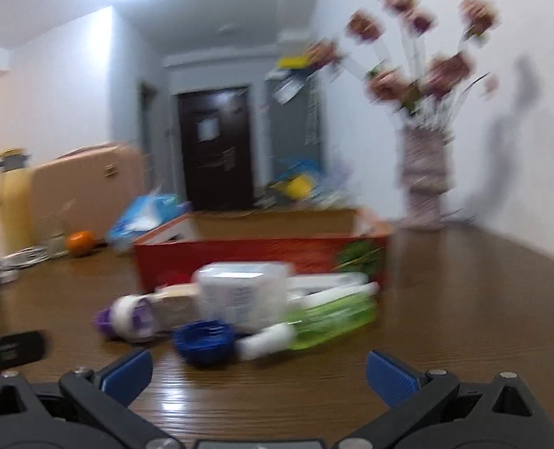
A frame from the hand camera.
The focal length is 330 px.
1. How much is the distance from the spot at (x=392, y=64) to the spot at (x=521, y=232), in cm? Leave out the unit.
101.6
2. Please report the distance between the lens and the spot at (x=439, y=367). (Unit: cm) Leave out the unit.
22.6
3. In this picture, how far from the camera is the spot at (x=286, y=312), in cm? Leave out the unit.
28.7
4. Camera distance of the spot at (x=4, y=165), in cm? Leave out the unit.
68.2
